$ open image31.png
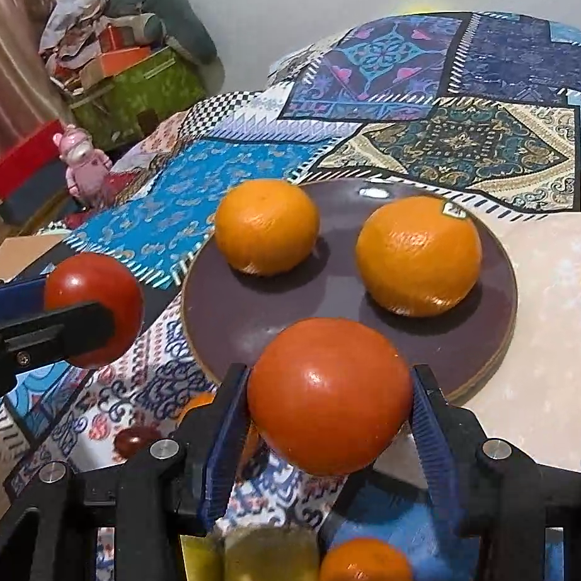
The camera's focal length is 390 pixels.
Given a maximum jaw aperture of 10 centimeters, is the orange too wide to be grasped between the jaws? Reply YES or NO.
NO.
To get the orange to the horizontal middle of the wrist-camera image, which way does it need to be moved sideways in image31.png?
Left.
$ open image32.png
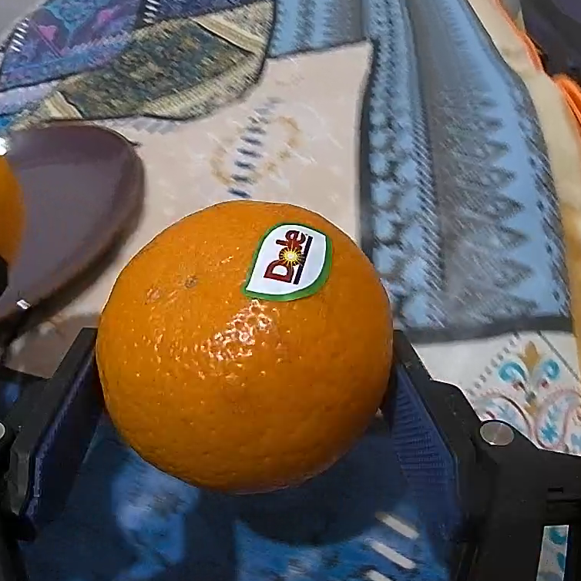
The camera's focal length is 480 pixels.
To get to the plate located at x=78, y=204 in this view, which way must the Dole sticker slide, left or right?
Left.
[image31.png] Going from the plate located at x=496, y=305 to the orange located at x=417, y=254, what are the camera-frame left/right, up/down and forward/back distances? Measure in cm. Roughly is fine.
Left by 5 centimeters; up by 3 centimeters; back by 2 centimeters.
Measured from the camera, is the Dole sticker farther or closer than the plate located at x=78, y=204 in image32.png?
Closer.
